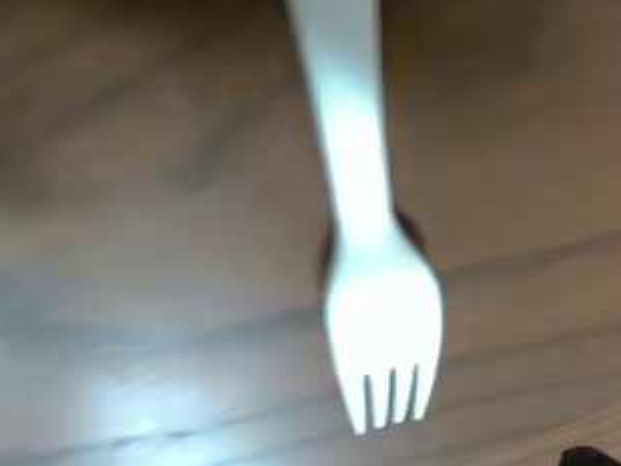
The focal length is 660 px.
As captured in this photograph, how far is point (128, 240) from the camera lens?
0.14 meters

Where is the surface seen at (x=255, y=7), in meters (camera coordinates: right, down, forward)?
(-0.011, -0.045, 0.132)

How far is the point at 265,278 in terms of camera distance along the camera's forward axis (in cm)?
15.0

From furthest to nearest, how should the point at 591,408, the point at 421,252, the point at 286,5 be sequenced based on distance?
1. the point at 591,408
2. the point at 421,252
3. the point at 286,5

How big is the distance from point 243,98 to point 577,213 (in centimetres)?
8.6

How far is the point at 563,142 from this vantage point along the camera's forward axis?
0.16 m

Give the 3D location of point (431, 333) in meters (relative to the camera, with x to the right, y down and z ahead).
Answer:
(0.029, 0.024, 0.162)

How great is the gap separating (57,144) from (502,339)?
0.382ft

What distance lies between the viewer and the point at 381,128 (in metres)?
0.15

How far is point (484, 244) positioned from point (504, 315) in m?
0.02

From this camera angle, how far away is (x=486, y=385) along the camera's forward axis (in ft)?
0.57

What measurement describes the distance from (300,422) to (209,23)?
0.10 metres

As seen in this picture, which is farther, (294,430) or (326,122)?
(294,430)

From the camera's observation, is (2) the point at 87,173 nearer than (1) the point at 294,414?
Yes

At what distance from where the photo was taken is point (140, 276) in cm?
14.3

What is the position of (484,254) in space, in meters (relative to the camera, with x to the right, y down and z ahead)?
(0.041, 0.005, 0.161)

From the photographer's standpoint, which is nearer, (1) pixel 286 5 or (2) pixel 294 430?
(1) pixel 286 5

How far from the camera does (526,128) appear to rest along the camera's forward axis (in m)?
0.15

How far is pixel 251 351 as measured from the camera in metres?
0.15

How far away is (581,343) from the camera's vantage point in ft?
0.58

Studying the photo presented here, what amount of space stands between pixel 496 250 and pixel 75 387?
0.343ft

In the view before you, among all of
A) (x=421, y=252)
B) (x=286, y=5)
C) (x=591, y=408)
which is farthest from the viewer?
(x=591, y=408)

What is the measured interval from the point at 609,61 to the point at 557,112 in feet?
0.05
